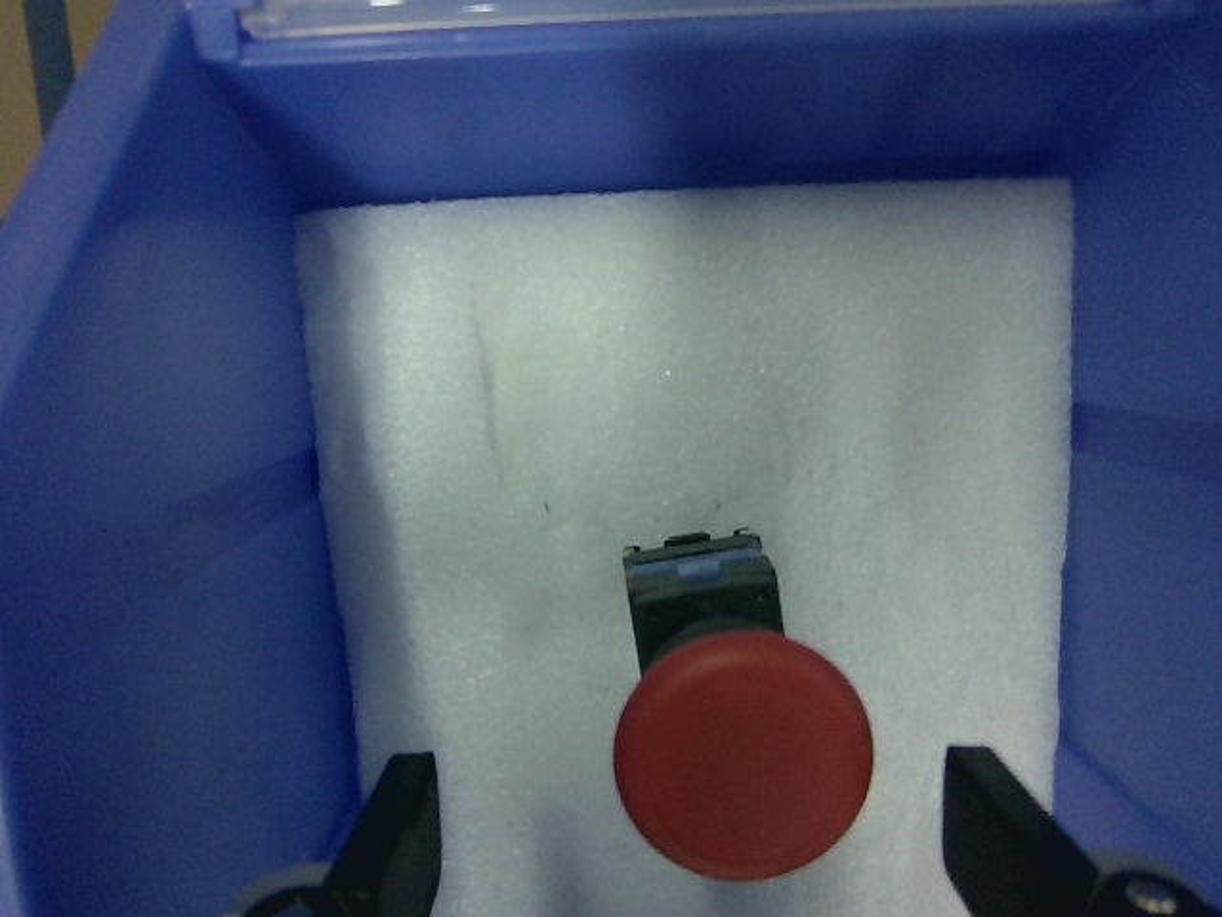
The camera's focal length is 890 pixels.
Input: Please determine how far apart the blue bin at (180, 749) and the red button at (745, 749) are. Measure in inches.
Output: 3.3
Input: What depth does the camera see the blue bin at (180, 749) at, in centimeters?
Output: 13.3
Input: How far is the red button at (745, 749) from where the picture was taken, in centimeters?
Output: 12.7
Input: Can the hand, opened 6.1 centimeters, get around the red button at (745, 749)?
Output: Yes.
